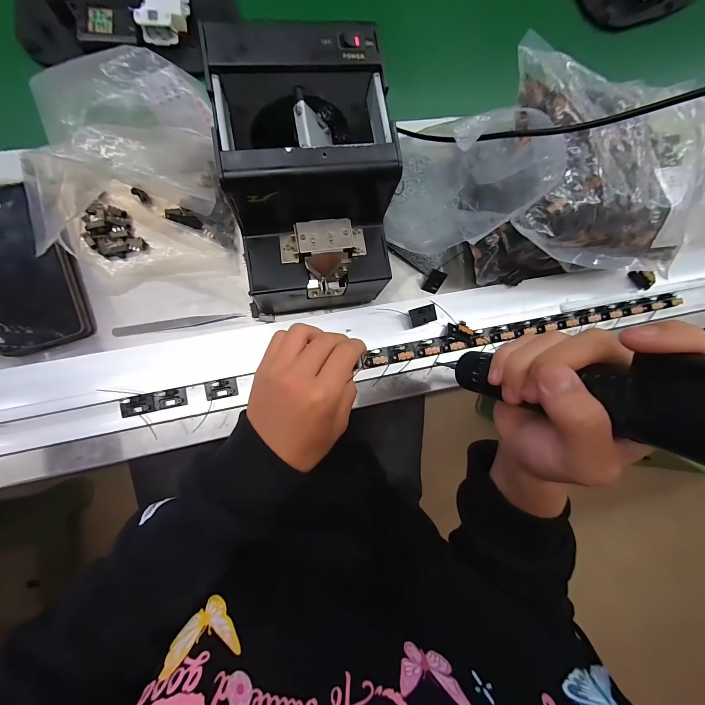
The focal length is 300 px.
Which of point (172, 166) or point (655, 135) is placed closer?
point (172, 166)

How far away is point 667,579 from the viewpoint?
1.418 metres

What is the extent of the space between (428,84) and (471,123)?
0.323 m

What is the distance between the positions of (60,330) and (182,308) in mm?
108

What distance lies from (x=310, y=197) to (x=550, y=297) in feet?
0.966

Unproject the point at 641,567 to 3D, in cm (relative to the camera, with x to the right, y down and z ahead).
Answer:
(144.5, 107.6, 151.5)

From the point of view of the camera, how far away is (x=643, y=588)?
149.8 cm

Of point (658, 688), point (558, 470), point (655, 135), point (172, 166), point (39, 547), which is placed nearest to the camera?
point (558, 470)

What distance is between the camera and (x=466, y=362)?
0.246 meters

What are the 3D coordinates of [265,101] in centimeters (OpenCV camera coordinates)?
(-7.0, -20.3, 24.4)

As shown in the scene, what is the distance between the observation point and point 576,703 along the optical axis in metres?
0.192

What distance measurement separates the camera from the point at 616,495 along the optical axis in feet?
5.486

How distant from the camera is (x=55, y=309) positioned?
29.6 cm

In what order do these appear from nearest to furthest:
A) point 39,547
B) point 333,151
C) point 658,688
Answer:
1. point 333,151
2. point 39,547
3. point 658,688

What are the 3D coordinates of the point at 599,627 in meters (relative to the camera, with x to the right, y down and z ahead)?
(1.271, 1.416, 1.557)

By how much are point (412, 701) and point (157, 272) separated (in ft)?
1.368

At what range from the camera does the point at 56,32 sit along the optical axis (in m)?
0.339

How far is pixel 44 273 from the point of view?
297 millimetres

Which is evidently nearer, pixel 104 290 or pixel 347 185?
pixel 347 185

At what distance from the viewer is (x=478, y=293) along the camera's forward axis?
0.345 m

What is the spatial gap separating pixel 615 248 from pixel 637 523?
2017 mm

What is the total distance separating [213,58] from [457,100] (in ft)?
1.268

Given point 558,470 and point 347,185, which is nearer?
point 558,470
